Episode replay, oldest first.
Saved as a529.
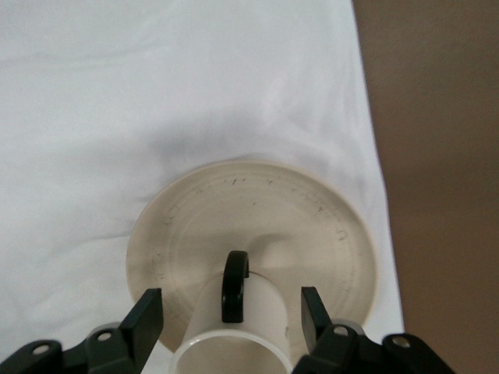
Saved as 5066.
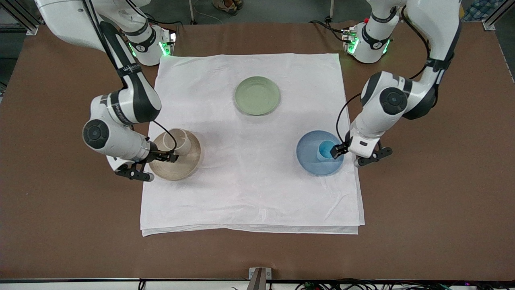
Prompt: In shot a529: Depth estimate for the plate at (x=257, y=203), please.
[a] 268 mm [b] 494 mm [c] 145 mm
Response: [a]

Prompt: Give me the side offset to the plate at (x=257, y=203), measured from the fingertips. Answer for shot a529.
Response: 17 mm right

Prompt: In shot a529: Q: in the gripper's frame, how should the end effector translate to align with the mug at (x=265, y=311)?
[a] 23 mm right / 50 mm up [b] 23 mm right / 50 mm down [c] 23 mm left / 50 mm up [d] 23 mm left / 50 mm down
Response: [b]

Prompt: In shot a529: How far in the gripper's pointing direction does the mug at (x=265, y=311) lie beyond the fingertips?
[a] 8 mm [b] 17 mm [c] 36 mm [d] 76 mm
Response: [d]

